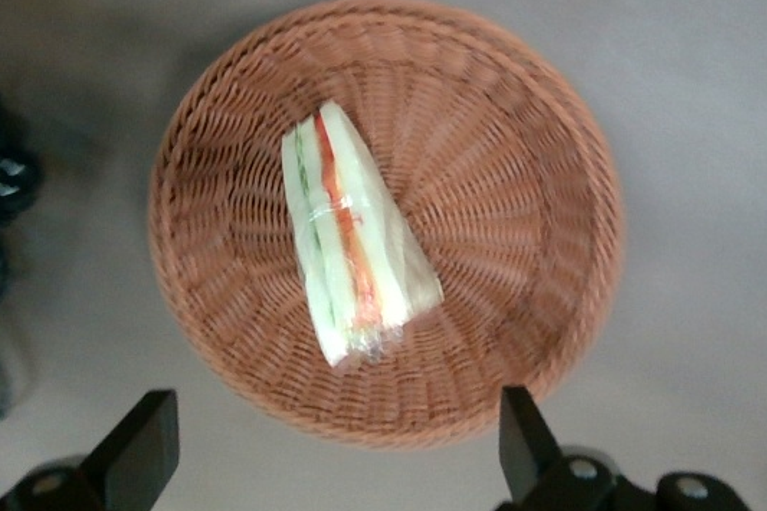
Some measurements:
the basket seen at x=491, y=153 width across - 288 mm
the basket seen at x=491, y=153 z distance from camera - 369 mm
